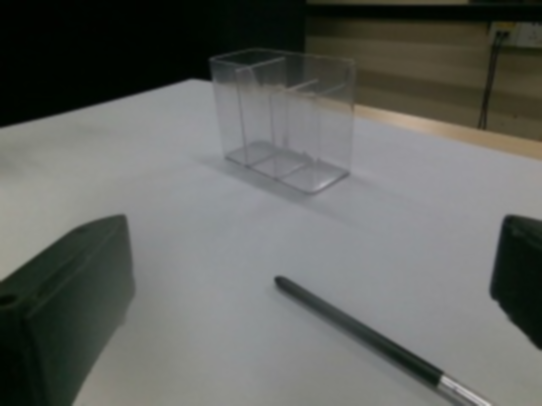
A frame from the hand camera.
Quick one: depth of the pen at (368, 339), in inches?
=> Approx. 7.2 inches
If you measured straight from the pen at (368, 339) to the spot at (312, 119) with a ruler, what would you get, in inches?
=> Approx. 6.5 inches
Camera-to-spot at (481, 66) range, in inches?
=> Approx. 50.6 inches
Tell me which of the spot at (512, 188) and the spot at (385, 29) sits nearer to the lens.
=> The spot at (512, 188)
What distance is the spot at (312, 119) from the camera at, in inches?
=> Approx. 11.0 inches
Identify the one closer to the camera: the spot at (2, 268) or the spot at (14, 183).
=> The spot at (2, 268)
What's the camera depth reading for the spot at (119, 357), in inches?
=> Approx. 7.4 inches
